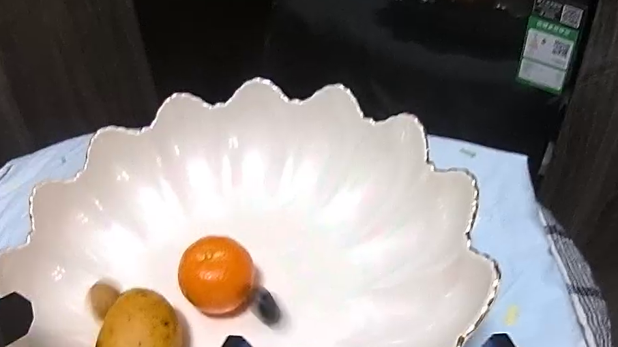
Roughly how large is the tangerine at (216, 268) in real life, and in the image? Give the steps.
Actual size ≈ 4.4 cm
Edge pixels: (216, 236), (216, 315)
Size in pixels = 315 - 236 = 79 px
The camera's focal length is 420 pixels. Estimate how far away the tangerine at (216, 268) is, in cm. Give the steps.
Distance from the camera = focal length × actual size / size in pixels = 420 × 4.4 / 79 = 23.4 cm
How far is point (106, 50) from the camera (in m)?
0.52
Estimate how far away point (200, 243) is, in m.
0.23
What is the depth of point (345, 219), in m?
0.28
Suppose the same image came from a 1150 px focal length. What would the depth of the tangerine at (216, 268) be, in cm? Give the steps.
Distance from the camera = focal length × actual size / size in pixels = 1150 × 4.4 / 79 = 64.1 cm
